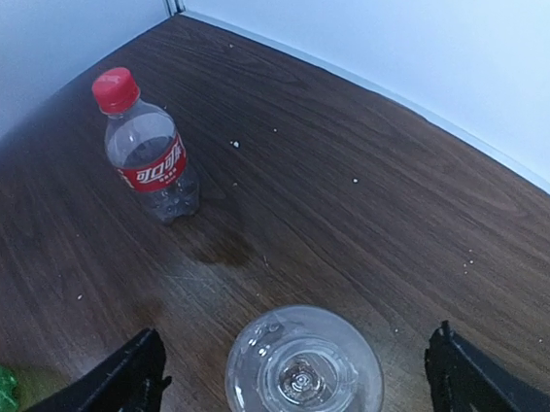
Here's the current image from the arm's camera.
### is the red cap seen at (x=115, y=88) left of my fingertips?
yep

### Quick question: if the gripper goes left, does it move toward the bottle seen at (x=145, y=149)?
yep

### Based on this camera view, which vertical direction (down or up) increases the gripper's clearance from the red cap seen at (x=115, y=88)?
down

